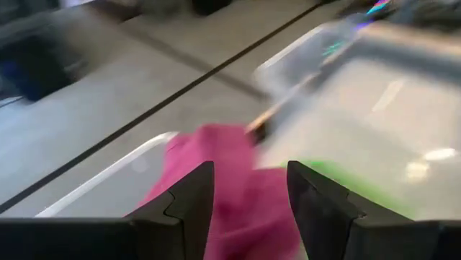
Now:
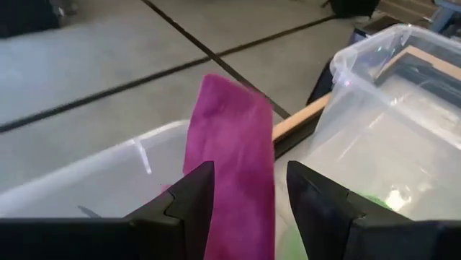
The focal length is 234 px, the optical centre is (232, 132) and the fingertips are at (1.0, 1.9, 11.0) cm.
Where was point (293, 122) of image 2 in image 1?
[256, 123]
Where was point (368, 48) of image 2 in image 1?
[291, 55]
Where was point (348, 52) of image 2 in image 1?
[268, 64]
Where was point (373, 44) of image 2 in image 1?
[293, 51]
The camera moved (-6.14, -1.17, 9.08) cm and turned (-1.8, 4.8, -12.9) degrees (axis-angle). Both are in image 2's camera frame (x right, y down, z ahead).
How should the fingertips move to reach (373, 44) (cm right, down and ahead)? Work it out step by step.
Match in image 1: (293, 51)
Lens distortion: small
Corrected for the turn = (293, 51) rotated by (1.8, -4.8, 12.9) degrees = (290, 58)
Shift in x = 290 − 373 = -83 px
Pixels from centre = 290 − 232 = 58 px
Depth = (focal length × move right − pixels from centre × move ahead) ÷ shift = (234 × (-6.14) − 58 × 9.08) ÷ (-83) = (-1436.76 − 526.64) ÷ (-83) = -1963.4 ÷ (-83) = 23.7 cm
Right of the camera ≈ 14.5 cm
Down from the camera ≈ -9.0 cm
From the fingertips = (right, down, depth) − fingertips = (14.5, -9.0, 23.7) − (1.0, 1.9, 11.0) = (13.5, -10.9, 12.7) cm
Would closing now pinch that exact spot? no
